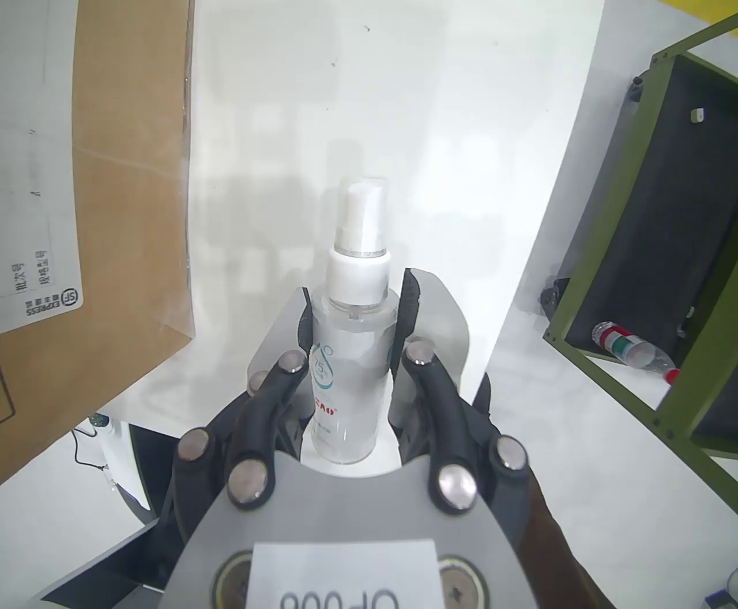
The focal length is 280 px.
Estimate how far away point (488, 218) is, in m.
0.148
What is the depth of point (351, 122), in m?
0.141
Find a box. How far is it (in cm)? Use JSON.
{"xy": [65, 364], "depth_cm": 10.7}
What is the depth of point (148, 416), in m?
0.222
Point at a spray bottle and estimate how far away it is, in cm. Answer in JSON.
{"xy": [354, 307], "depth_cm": 10.9}
